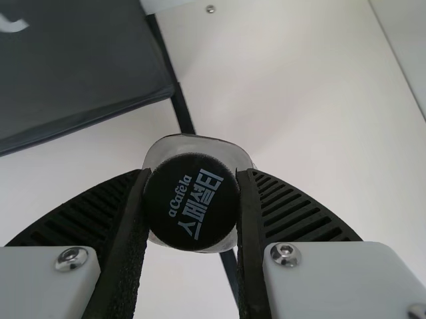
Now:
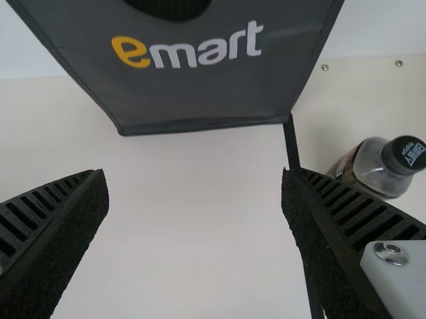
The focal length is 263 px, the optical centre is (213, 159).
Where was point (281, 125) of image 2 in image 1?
[168, 99]
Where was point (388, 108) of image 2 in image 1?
[293, 45]
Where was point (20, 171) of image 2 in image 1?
out of view
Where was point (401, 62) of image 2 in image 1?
out of view
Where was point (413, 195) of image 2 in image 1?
[334, 146]
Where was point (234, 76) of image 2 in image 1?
[31, 66]
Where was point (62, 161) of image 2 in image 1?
out of view
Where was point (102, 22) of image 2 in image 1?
out of view
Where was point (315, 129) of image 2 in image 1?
[211, 93]
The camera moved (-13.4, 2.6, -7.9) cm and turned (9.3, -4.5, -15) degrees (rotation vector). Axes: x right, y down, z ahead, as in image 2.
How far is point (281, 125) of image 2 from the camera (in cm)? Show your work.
In image 1: (168, 99)
Lens distortion: small
With the camera's turn undone = (168, 99) rotated by (-9.3, 4.5, 15) degrees = (201, 136)
Disparity in x = 201 - 281 = -80 px
Pixels from centre = 201 - 213 = -12 px
Depth = (focal length * move right - pixels from centre * move ahead) / disparity = (263 * (-13.4) - (-12) * (-7.9)) / (-80) = (-3524.2 - 94.8) / (-80) = -3619 / (-80) = 45.2 cm
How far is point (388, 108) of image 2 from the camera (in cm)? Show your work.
In image 1: (293, 45)
Lens distortion: small
With the camera's turn undone = (293, 45) rotated by (-9.3, 4.5, 15) degrees = (333, 116)
Disparity in x = 333 - 388 = -55 px
Pixels from centre = 333 - 213 = 120 px
Depth = (focal length * move right - pixels from centre * move ahead) / disparity = (263 * (-13.4) - 120 * (-7.9)) / (-55) = (-3524.2 - (-948)) / (-55) = -2576.2 / (-55) = 46.8 cm
